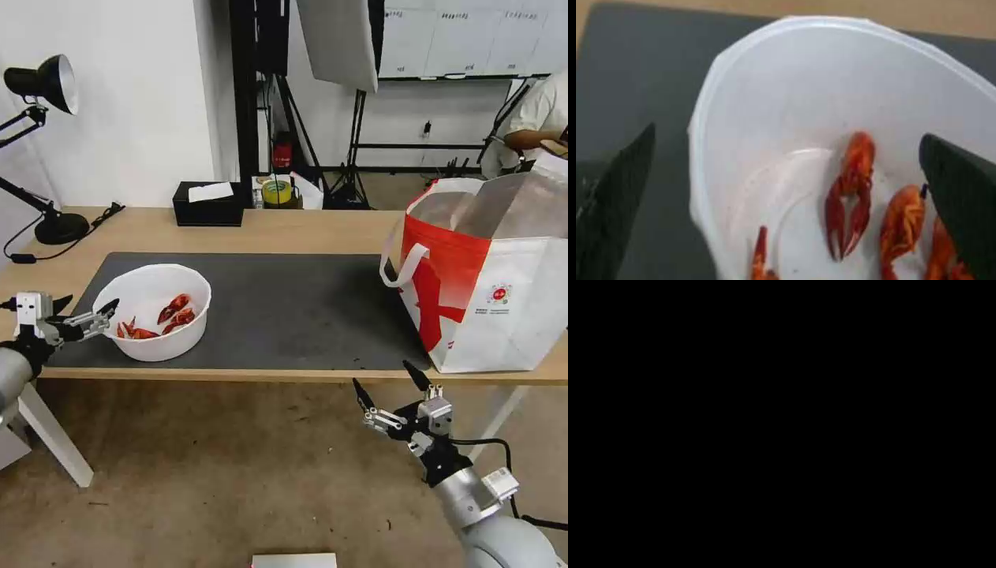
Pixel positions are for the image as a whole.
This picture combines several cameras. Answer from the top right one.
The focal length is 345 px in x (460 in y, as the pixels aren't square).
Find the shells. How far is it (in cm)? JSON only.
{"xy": [851, 194], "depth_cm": 27.8}
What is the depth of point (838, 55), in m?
0.277
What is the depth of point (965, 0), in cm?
62.1
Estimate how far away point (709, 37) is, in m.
0.413
